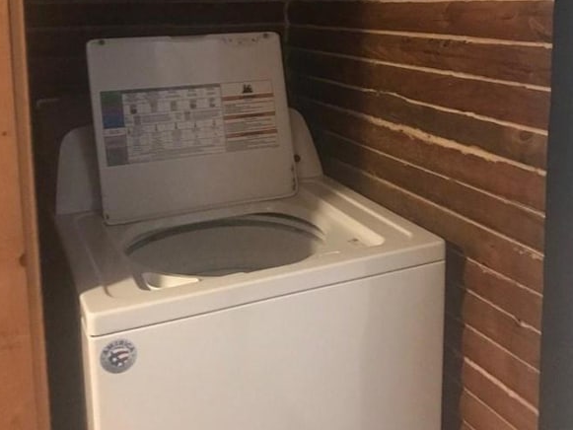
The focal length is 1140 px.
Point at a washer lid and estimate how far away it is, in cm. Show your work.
Position in the image: (188, 123)
Opposite edges: (96, 129), (287, 117)
Size in the image = √((287 - 96)² + (129 - 117)²) = 191 px
Real size ≈ 49.8 cm
Depth = focal length · real size / size in the image = 1140 · 49.8 / 191 = 297.2 cm
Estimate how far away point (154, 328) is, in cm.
237.5
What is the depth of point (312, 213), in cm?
295.6
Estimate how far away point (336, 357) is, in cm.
254.6
